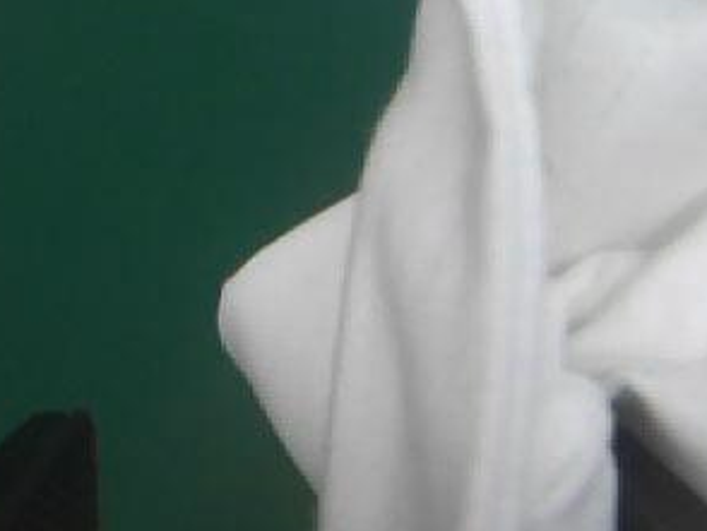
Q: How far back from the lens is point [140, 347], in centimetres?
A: 27.1 centimetres
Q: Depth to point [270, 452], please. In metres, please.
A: 0.246 metres
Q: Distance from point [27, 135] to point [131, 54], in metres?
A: 0.039 metres
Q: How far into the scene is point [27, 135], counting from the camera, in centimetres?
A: 30.8 centimetres
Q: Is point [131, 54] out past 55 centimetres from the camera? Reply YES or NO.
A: NO
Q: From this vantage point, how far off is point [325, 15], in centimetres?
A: 26.0 centimetres
